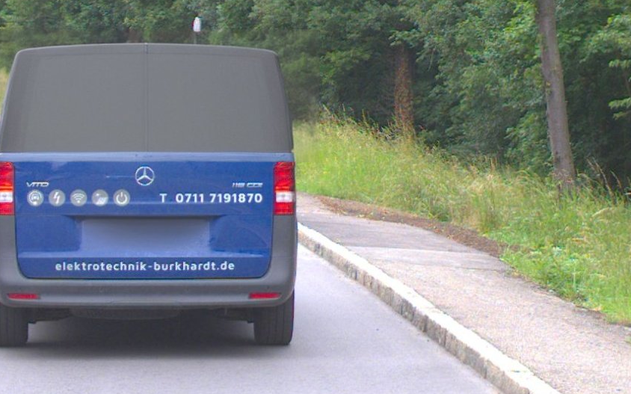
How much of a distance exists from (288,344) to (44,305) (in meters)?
1.63

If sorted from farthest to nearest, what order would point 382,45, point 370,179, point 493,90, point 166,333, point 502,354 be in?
point 382,45
point 493,90
point 370,179
point 166,333
point 502,354

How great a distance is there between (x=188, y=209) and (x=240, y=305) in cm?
100

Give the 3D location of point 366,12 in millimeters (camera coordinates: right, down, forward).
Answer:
(1334, -4794, 66980)

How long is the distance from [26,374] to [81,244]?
192cm

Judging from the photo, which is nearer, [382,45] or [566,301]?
[566,301]

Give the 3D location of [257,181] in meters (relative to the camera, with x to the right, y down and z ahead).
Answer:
(-0.33, -0.09, 14.52)

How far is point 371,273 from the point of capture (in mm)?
21357

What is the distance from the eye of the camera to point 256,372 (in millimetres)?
13177

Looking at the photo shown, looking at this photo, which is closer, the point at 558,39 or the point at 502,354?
the point at 502,354

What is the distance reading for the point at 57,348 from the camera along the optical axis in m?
14.3

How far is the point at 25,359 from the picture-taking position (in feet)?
44.1

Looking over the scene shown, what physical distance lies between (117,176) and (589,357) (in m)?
2.84

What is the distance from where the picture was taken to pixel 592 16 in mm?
46500

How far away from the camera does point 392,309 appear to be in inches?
706

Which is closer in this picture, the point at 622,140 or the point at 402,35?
the point at 622,140

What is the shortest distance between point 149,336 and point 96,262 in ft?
2.62

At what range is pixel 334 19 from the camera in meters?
68.2

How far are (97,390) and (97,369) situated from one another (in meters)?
1.09

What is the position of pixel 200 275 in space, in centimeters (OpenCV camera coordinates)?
(-65, 44, 1446)

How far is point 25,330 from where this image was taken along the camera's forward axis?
1520 cm

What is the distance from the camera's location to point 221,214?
14.5m

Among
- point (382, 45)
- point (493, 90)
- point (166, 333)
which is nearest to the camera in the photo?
point (166, 333)
